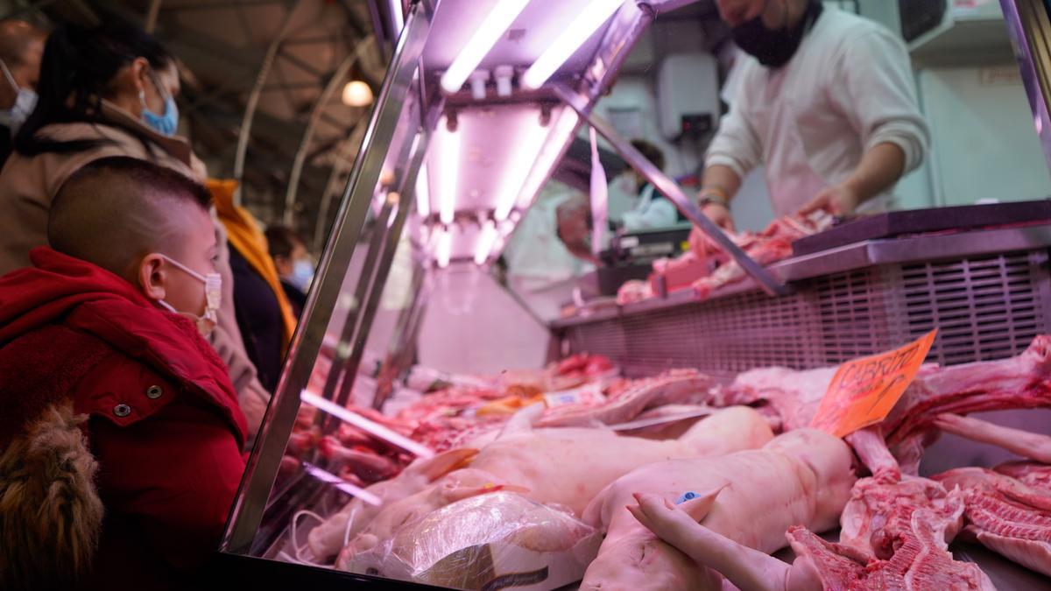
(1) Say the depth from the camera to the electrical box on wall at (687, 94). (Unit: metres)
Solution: 3.21
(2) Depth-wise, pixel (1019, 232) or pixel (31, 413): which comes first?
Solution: pixel (31, 413)
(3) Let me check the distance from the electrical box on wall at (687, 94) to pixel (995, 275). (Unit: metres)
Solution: 1.38
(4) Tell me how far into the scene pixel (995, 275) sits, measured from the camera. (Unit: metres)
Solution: 2.46
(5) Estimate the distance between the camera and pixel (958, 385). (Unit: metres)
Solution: 2.25
